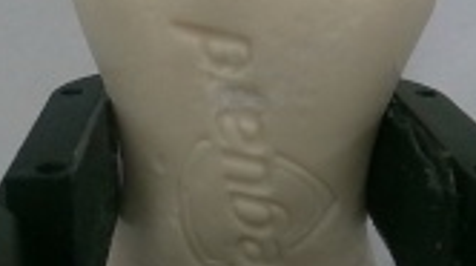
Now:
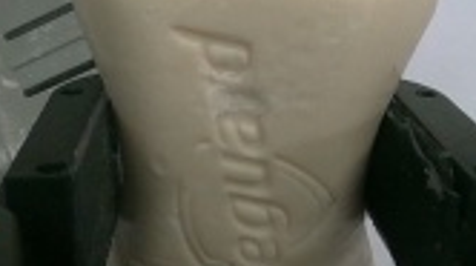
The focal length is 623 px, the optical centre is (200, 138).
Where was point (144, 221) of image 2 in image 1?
moved
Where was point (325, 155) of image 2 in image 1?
moved
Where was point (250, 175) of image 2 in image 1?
moved
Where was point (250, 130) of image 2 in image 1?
moved
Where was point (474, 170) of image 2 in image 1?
on the gripper
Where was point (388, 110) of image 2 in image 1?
on the gripper
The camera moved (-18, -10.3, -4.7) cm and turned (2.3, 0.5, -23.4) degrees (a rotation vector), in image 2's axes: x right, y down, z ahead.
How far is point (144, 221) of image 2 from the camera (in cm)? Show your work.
Match in image 1: it moved, so can't triangulate
Estimated depth ≈ 9.9 cm
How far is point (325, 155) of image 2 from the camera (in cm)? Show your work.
Match in image 1: it moved, so can't triangulate
Estimated depth ≈ 9.2 cm
